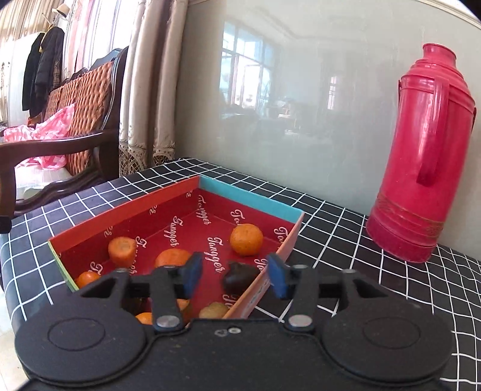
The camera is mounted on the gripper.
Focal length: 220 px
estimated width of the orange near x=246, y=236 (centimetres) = 3.9
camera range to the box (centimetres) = 34.3
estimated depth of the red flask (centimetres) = 27.1
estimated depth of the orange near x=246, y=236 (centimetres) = 25.6
